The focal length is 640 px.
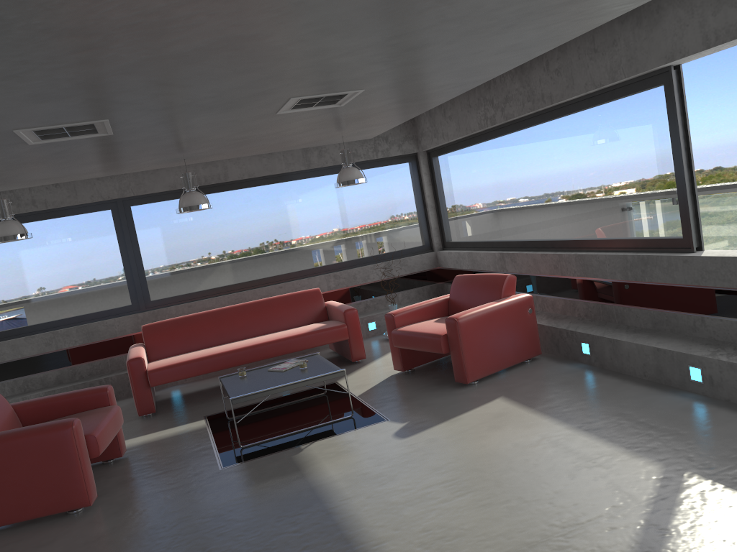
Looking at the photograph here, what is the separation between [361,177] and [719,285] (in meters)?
3.92

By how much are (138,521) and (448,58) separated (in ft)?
12.1

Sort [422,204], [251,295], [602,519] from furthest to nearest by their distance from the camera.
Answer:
1. [422,204]
2. [251,295]
3. [602,519]

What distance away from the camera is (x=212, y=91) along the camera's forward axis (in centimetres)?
389

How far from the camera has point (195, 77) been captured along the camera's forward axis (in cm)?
349

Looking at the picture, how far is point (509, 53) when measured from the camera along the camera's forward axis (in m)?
4.34

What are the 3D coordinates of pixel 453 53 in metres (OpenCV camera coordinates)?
(0.54, -1.40, 4.03)

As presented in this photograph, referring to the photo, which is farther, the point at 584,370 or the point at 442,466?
the point at 584,370

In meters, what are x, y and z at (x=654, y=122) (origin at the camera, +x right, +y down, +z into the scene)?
(2.40, -1.29, 5.35)

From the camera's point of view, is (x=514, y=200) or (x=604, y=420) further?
(x=514, y=200)

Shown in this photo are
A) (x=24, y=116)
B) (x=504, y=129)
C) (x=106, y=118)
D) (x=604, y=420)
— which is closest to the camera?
(x=24, y=116)

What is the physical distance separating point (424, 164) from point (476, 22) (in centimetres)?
607

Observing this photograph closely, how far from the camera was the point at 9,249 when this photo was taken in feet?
25.8

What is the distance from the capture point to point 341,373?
5.55 metres

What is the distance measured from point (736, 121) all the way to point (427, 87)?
1702 centimetres

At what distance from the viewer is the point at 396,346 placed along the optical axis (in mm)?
6513

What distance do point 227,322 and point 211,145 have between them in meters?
2.43

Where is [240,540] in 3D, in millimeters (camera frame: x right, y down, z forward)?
(-748, 1552, 3735)

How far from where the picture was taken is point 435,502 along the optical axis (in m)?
3.78

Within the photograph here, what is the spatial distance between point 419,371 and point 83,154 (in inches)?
150

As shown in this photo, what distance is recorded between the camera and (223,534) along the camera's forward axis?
3854 mm

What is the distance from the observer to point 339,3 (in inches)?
105

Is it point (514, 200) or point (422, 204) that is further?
point (422, 204)
